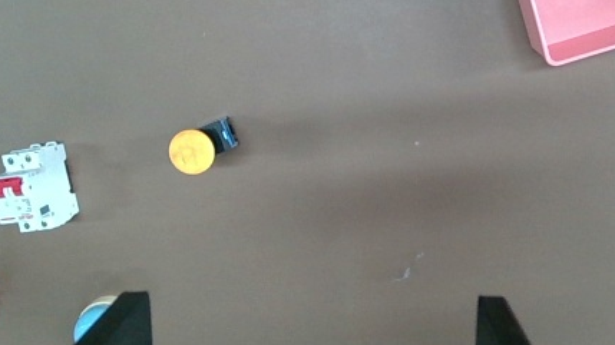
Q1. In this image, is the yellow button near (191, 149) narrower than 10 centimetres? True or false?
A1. True.

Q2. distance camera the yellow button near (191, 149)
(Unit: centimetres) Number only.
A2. 47.0

